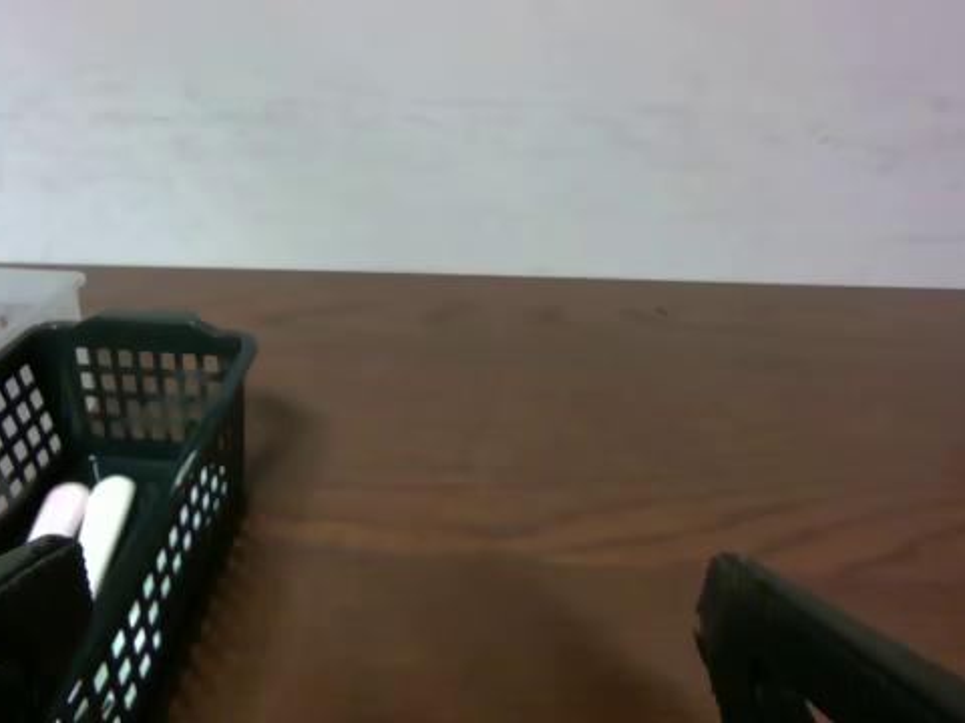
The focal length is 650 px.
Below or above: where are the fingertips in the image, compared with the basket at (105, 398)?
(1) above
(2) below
2

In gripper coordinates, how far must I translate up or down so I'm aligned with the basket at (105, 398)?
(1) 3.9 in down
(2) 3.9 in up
1

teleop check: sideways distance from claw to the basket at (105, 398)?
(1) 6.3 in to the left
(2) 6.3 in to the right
1

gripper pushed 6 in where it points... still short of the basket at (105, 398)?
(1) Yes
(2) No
1

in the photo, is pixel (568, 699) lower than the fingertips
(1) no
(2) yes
2

